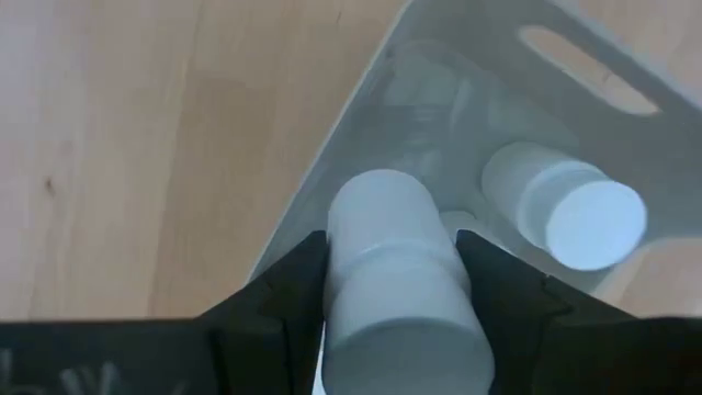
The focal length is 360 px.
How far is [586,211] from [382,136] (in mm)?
101

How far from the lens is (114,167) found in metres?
0.196

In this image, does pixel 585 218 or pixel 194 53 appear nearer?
pixel 585 218

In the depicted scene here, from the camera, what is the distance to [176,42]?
17.9 cm

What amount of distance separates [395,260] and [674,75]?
20.6 cm

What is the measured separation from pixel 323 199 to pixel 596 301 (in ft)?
0.492

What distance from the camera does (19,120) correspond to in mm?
189

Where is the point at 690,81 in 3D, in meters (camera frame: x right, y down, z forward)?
(0.178, -0.060, 0.184)

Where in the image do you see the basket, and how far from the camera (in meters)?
(570, 66), 0.182 meters

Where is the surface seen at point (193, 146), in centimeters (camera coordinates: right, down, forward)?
(-8.5, -2.7, 19.3)

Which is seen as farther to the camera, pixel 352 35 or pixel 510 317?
pixel 352 35

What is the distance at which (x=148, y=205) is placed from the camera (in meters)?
0.203

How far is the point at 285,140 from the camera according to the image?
0.633ft

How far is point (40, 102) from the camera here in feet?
0.613

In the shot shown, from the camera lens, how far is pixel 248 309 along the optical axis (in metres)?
0.062

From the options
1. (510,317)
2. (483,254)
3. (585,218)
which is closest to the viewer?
(510,317)

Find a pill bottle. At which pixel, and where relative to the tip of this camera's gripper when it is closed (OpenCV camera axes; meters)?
(395, 275), offset (-0.001, -0.002, -0.037)

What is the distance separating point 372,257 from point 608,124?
7.20 inches

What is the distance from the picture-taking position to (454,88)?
18.5cm
